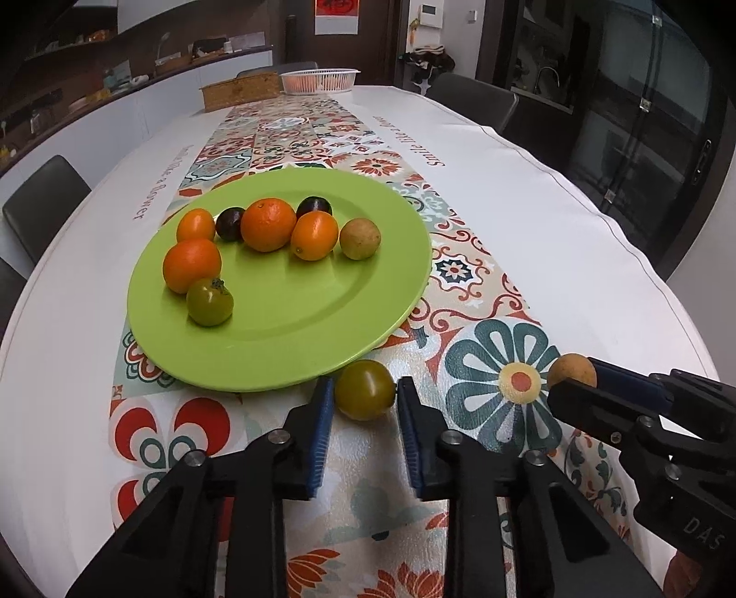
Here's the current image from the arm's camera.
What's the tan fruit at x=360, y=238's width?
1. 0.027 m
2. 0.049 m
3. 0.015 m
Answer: 1.
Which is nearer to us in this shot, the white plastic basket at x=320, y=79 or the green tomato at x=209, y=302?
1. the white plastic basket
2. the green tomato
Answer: 2.
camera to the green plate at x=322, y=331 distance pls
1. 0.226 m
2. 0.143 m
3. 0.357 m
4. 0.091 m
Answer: 2.
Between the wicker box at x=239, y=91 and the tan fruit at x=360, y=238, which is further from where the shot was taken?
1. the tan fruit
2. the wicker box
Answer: 2.
